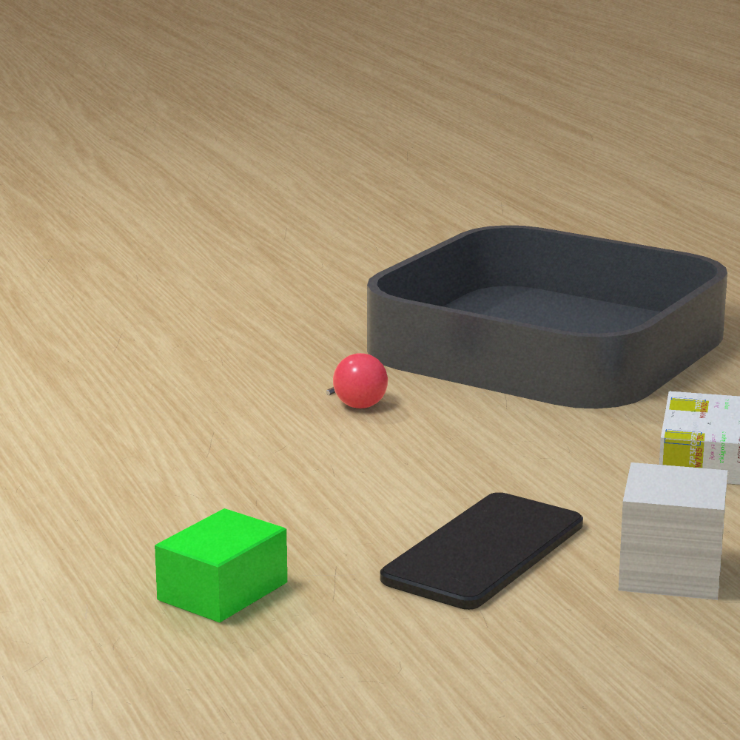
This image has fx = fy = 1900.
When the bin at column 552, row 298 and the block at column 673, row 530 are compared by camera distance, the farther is the bin.
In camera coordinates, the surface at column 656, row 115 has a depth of 2.3 metres.
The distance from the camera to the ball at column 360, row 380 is 1.4 metres.
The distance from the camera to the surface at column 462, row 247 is 1.6 metres.
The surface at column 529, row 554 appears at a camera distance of 1.1 metres.
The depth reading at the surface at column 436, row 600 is 1.1 metres.
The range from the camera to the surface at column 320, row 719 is 1.0 metres.
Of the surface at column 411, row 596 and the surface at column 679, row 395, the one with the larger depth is the surface at column 679, row 395.
